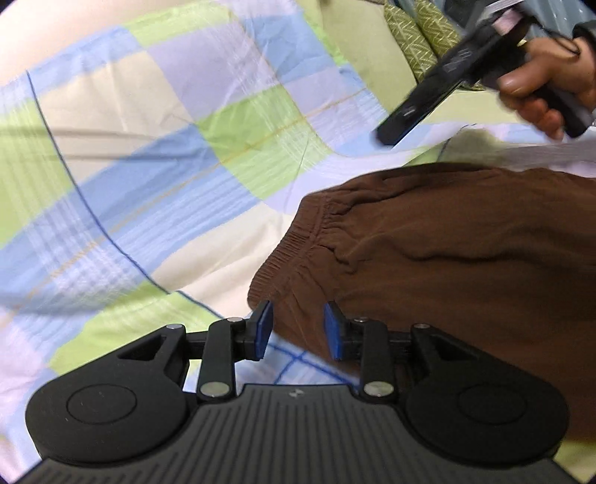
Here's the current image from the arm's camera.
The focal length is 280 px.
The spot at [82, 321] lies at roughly 21.1 cm from the camera.
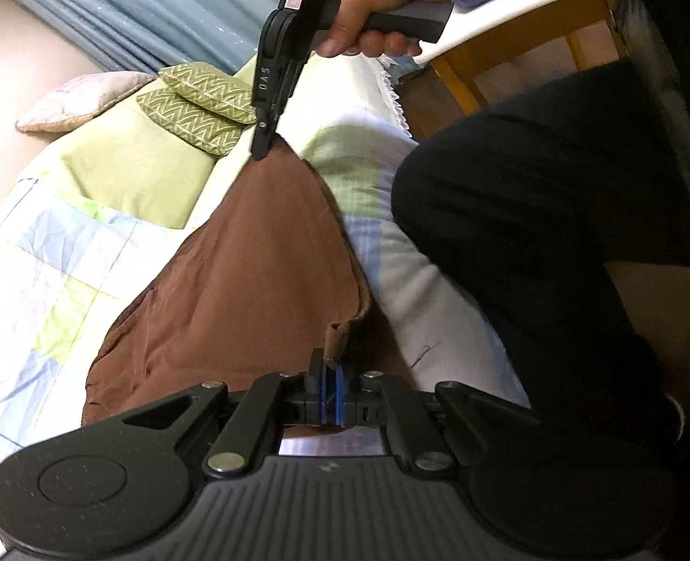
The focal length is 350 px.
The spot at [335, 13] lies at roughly 18.0 cm from the camera.
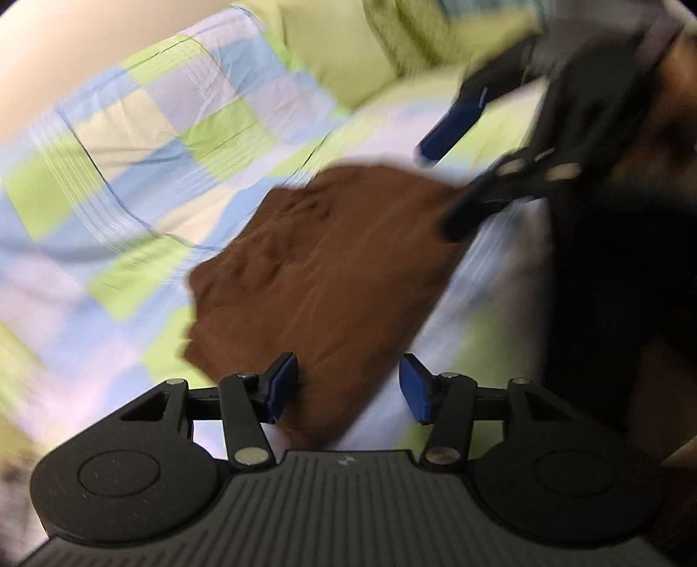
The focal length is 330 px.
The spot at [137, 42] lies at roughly 58.5 cm from the camera.
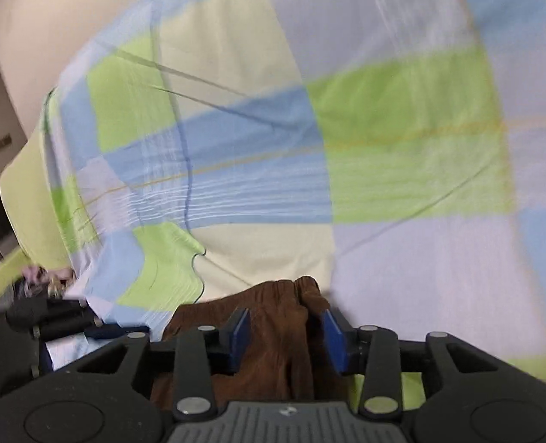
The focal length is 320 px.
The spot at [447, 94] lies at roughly 21.2 cm from the camera.
